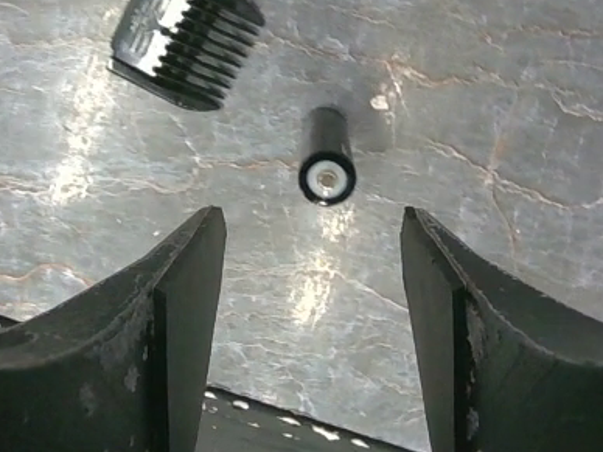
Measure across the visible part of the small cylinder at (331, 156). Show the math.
True size ≈ 1.4 cm
Endpoints: (303, 156), (350, 156)
Size in pixels = 350 - 303 = 47 px
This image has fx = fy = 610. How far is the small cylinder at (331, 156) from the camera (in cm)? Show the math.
Depth = focal length · true size / size in pixels = 610 · 1.4 / 47 = 18.2 cm
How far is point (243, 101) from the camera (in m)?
0.248
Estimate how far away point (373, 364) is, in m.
0.277
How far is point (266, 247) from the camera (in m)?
0.263
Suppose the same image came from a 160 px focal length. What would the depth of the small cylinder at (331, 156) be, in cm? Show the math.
Depth = focal length · true size / size in pixels = 160 · 1.4 / 47 = 4.8 cm
